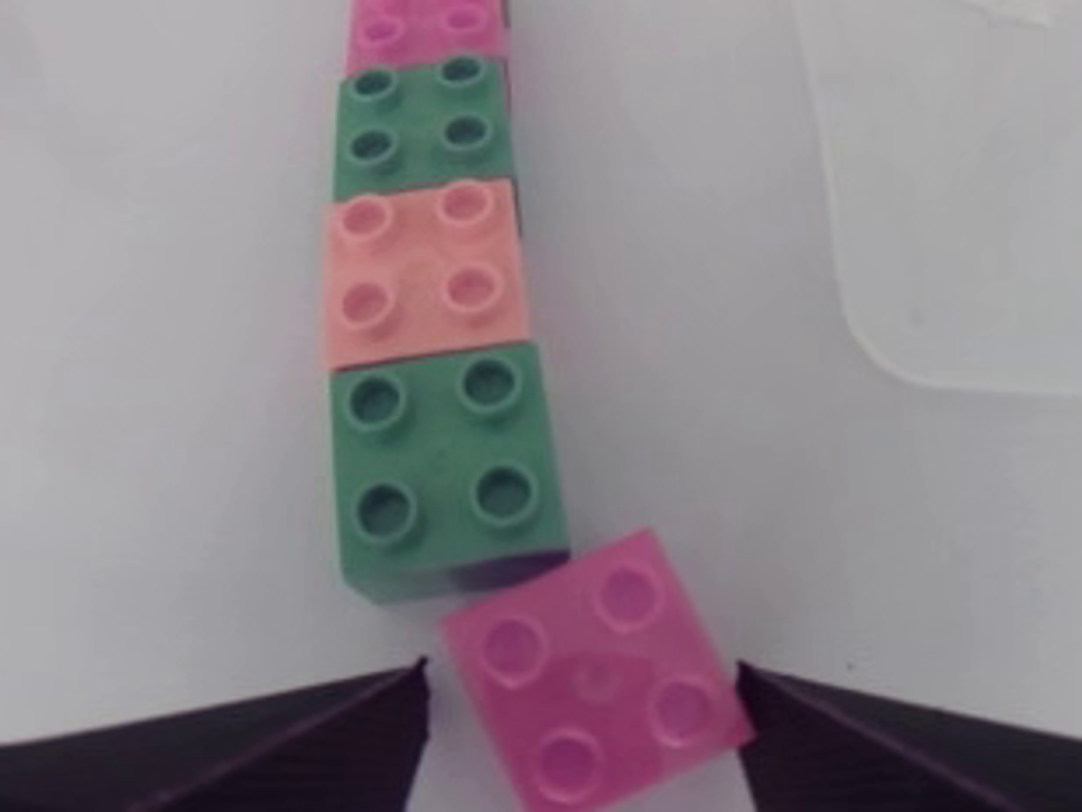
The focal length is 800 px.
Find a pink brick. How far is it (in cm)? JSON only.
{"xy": [597, 680], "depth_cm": 11.2}
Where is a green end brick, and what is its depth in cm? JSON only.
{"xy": [449, 484], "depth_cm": 10.7}
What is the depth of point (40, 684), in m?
0.114
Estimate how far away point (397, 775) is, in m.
0.106
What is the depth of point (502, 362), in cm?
11.0
